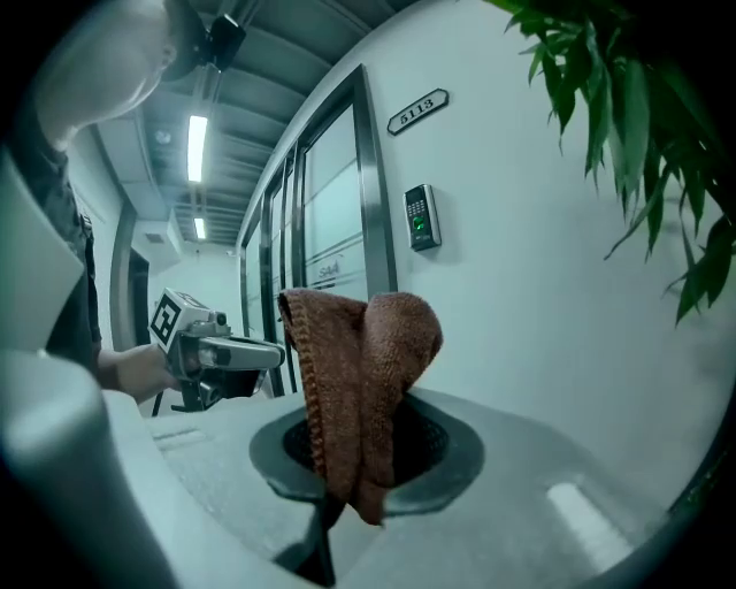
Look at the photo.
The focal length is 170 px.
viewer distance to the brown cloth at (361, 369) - 7.3 cm
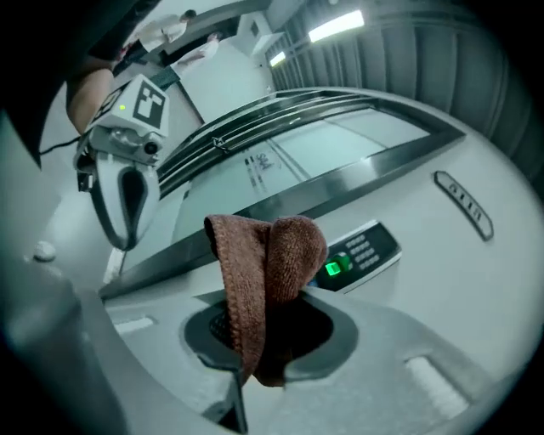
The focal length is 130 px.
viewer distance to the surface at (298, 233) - 7.7 cm
